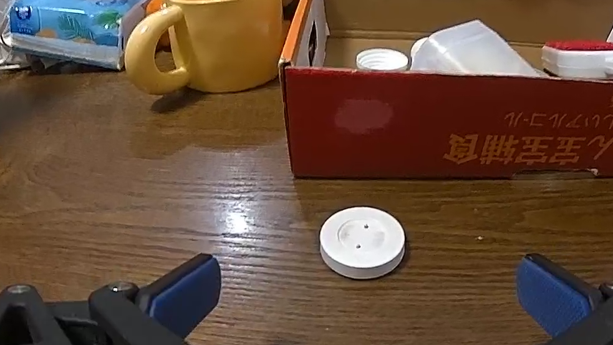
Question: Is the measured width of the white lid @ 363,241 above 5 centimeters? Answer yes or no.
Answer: no

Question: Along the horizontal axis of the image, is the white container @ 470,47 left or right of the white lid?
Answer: right

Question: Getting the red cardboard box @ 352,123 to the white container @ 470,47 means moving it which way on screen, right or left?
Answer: right

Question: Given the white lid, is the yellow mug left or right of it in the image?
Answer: left

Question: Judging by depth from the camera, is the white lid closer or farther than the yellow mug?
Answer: closer

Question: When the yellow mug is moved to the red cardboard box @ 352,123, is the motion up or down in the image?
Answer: down

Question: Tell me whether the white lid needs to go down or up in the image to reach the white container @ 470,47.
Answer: up

